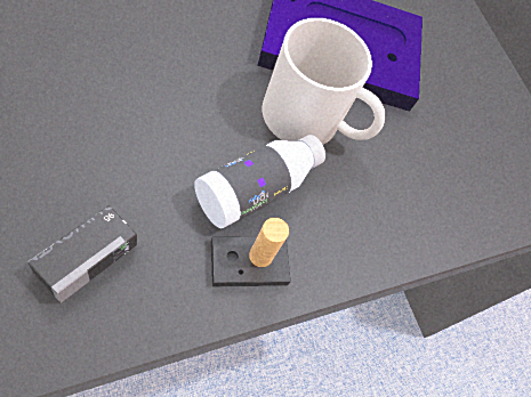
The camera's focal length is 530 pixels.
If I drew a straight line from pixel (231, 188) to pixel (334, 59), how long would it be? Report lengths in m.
Roughly 0.18 metres.
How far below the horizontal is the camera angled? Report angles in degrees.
Roughly 60 degrees.
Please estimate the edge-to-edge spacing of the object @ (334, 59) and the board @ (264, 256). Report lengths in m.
Roughly 0.11 metres.
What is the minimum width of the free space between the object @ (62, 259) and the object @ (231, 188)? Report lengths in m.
Roughly 0.07 metres.
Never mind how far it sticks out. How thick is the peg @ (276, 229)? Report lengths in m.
Roughly 0.02 metres.
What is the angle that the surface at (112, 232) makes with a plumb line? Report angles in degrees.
Roughly 90 degrees.
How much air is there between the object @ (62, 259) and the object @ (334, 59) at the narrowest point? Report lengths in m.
Roughly 0.18 metres.
